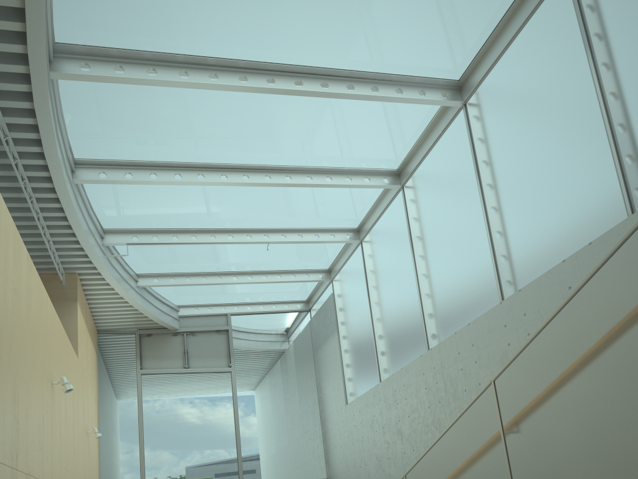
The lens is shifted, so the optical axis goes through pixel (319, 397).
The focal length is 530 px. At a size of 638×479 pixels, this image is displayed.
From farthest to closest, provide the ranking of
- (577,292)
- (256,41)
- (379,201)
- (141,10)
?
(379,201) → (256,41) → (141,10) → (577,292)

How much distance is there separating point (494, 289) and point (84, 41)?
4719 millimetres

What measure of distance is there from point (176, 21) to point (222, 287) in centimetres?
638

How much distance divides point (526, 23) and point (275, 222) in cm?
456

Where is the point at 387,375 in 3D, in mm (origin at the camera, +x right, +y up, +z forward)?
(1119, 376, 8678)

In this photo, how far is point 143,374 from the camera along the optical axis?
11218mm

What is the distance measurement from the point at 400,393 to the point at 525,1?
489 centimetres

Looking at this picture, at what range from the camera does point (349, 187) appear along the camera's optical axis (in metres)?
7.66

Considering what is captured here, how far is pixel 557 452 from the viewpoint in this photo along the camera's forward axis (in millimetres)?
2894

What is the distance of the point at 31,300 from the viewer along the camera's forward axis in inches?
197

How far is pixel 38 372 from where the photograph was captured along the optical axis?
17.0 feet

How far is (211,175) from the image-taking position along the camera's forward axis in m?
7.03

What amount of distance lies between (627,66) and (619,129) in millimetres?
462

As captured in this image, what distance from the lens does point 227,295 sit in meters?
11.6

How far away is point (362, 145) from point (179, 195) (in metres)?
2.67

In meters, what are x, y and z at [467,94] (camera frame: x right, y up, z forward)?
(1.74, 3.55, 6.19)

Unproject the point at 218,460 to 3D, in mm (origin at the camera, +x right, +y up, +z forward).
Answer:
(-2138, -1326, 11245)

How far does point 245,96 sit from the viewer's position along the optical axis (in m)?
5.89

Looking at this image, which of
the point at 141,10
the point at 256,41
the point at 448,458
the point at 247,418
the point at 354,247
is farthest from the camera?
the point at 247,418

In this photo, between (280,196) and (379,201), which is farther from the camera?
(379,201)

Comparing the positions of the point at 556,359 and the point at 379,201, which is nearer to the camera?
the point at 556,359

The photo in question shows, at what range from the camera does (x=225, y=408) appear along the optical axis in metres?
11.5

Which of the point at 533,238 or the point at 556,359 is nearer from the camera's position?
the point at 556,359
